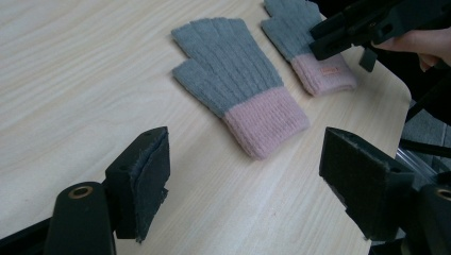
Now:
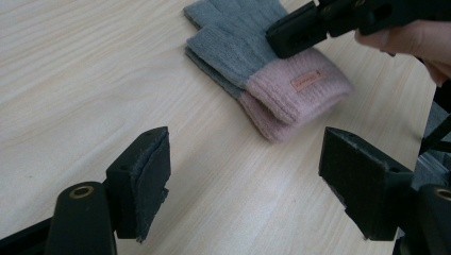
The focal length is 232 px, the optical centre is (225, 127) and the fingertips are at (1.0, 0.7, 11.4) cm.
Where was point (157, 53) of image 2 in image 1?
[146, 78]
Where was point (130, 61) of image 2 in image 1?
[120, 86]
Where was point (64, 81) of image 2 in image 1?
[57, 108]
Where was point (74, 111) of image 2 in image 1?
[68, 136]
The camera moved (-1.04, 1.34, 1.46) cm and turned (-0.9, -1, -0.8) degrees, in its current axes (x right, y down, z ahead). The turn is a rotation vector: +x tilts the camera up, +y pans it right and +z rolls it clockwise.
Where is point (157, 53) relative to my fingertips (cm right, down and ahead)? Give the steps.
In image 1: (146, 78)
Lens distortion: small
Corrected for the turn = (146, 78) rotated by (0.9, 1, 0.8) degrees = (151, 73)
Disparity in y = 73 - 53 = 20 px
Pixels from centre = 73 - 127 = -54 px
Depth = (focal length × move down - pixels from centre × move ahead) / disparity = (232 × 1.34 - (-54) × 1.46) / 20 = (310.88 - (-78.84)) / 20 = 389.72 / 20 = 19.5 cm
Right of the camera = (x - centre x) × depth / focal length = (157 - 225) × 19.5 / 232 = -5.7 cm
Down from the camera = (y - centre y) × depth / focal length = (53 - 127) × 19.5 / 232 = -6.2 cm
Offset = (right, down, depth) - fingertips = (-5.7, -6.2, 19.5) - (1.0, 0.7, 11.4) = (-6.7, -6.9, 8.1) cm
Between the fingers? no
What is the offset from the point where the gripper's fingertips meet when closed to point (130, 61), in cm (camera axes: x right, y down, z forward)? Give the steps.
In image 1: (120, 86)
Lens distortion: small
Corrected for the turn = (120, 86) rotated by (0.9, 1, 0.8) degrees = (125, 81)
Disparity in y = 81 - 61 = 20 px
Pixels from centre = 81 - 127 = -46 px
Depth = (focal length × move down - pixels from centre × move ahead) / disparity = (232 × 1.34 - (-46) × 1.46) / 20 = (310.88 - (-67.16)) / 20 = 378.04 / 20 = 18.9 cm
Right of the camera = (x - centre x) × depth / focal length = (130 - 225) × 18.9 / 232 = -7.7 cm
Down from the camera = (y - centre y) × depth / focal length = (61 - 127) × 18.9 / 232 = -5.4 cm
Offset = (right, down, depth) - fingertips = (-7.7, -5.4, 18.9) - (1.0, 0.7, 11.4) = (-8.7, -6.1, 7.5) cm
Between the fingers? no
